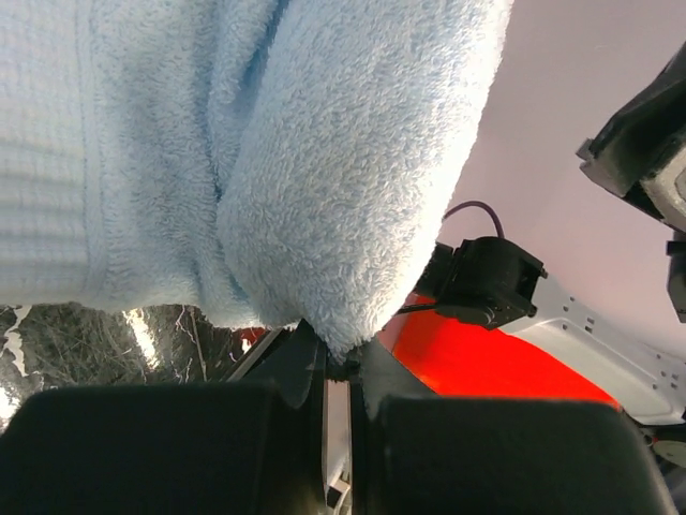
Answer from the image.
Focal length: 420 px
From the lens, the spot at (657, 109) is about 133 millimeters away.
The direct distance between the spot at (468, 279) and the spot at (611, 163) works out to 273 millimeters.
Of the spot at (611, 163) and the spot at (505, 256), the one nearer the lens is the spot at (611, 163).
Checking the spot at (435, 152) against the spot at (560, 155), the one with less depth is the spot at (435, 152).
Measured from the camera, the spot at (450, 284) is 425 millimeters away.
